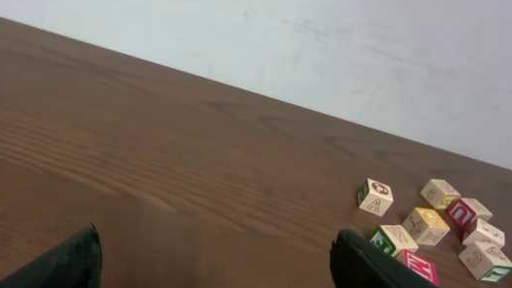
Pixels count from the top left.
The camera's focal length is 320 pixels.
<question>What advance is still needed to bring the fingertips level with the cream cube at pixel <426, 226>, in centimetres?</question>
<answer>about 20.5 cm</answer>
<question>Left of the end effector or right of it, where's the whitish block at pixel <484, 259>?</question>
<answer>right</answer>
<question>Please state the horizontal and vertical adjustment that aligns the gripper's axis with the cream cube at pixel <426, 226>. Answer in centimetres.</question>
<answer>23.6 cm to the right, 18.1 cm down</answer>
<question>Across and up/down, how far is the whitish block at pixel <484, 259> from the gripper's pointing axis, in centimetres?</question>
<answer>28.8 cm to the right, 20.1 cm down</answer>
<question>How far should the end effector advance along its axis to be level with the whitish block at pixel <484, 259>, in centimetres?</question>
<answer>about 17.5 cm</answer>
